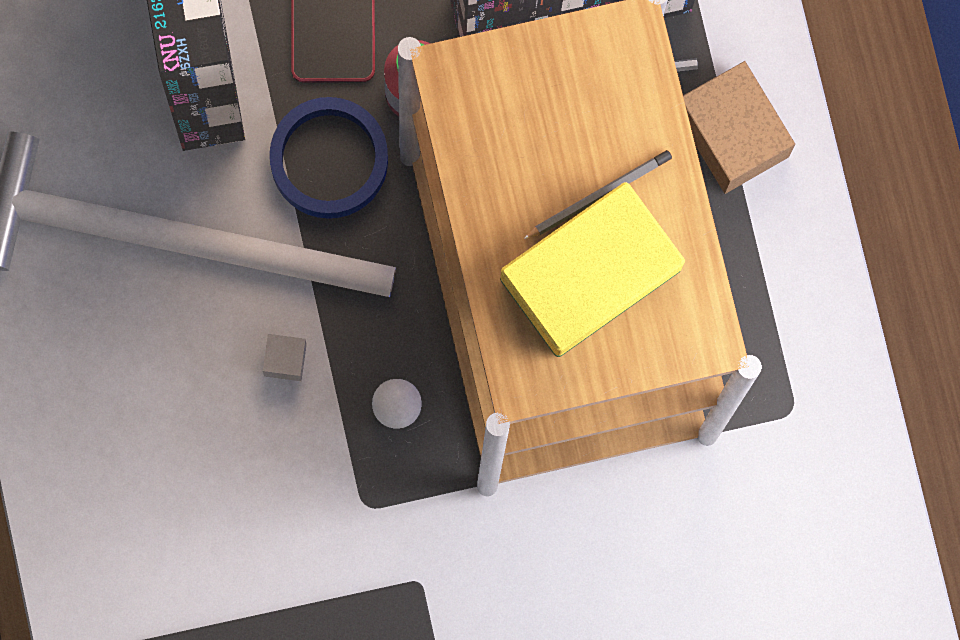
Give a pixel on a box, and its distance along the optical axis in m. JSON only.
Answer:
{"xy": [736, 127], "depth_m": 2.962}

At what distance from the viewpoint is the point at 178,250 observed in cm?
297.5

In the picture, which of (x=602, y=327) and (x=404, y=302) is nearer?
(x=602, y=327)

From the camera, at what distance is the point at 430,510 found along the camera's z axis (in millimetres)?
2964

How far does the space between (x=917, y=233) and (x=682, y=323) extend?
3.500 ft

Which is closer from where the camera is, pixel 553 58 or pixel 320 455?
pixel 553 58

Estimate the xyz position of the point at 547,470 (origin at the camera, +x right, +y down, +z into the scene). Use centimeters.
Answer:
(5.4, 12.1, 295.7)

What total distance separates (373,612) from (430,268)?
28.5 cm

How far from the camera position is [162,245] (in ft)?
9.757

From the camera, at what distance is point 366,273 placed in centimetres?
296.7

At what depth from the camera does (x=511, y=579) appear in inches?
116.39

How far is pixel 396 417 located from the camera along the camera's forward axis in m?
2.940

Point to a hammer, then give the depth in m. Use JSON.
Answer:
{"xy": [165, 231], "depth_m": 2.970}

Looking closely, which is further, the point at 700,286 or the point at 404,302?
the point at 404,302

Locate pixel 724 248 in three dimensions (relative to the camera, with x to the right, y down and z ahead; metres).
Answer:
(0.199, -0.058, 3.002)

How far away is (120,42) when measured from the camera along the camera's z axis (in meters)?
3.021

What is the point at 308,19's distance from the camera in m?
3.017

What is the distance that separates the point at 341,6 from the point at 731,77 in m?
0.326

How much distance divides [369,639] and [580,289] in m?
0.481
